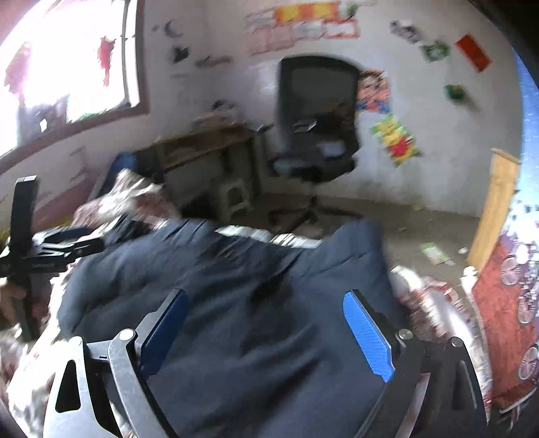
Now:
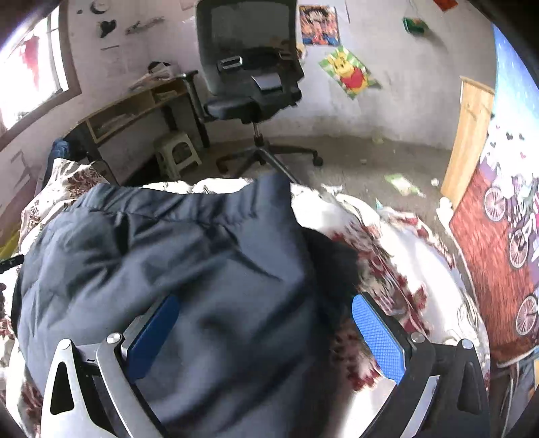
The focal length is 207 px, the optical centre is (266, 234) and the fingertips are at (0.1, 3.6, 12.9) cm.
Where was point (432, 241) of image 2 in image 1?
[454, 303]
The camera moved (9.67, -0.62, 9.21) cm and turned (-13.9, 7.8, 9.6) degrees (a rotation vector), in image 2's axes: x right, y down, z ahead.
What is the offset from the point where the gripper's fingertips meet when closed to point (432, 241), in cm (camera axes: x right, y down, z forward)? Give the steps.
Match in image 1: (454, 303)
Lens distortion: too large to triangulate
Estimated depth ≈ 23.2 cm
Right of the camera ≈ 24.5 cm
Down from the camera ≈ 1.0 cm
From the fingertips = (right, down, depth) − fingertips = (24.5, 1.0, 23.2) − (0.1, 3.6, 12.9) = (24.4, -2.6, 10.3) cm
Is that point where the fingertips would close? no
